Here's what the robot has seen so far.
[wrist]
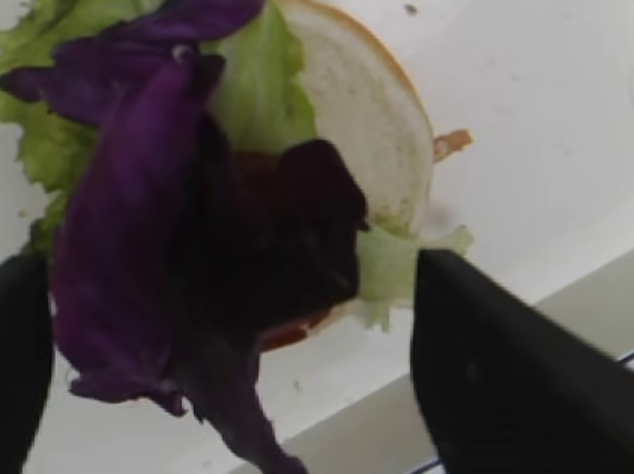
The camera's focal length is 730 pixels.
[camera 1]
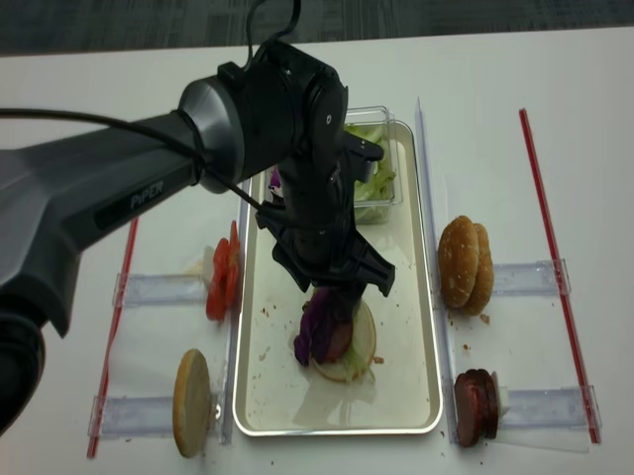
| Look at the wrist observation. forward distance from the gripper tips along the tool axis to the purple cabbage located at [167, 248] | 0.012 m |
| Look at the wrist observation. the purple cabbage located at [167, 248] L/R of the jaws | left |
